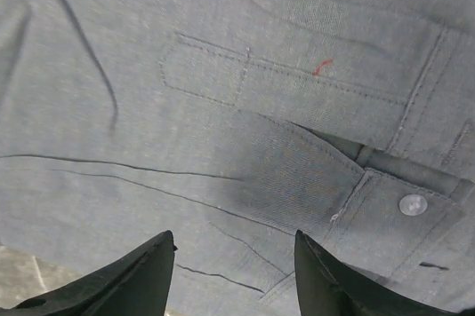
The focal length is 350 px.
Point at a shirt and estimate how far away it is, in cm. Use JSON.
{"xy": [175, 120], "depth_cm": 16.9}
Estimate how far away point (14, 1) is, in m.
0.143
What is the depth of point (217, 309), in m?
0.243
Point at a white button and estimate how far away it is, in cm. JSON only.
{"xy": [412, 204], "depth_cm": 18.1}
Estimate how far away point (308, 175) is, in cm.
17.8
